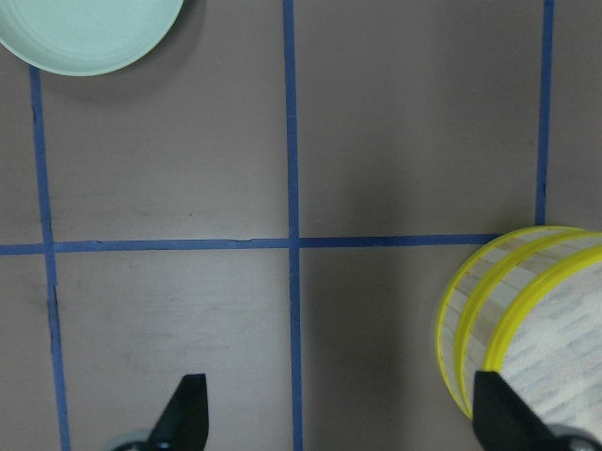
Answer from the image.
measured depth of the spot at pixel 295,299 (centimeters) = 43.5
straight-line distance the spot at pixel 482,162 to the spot at pixel 414,254 (centimeters) = 11.0
real distance the spot at pixel 407,434 to the spot at pixel 26,398 (centimeters) = 39.4
lens-to-spot at pixel 26,398 distance (centimeters) = 44.5
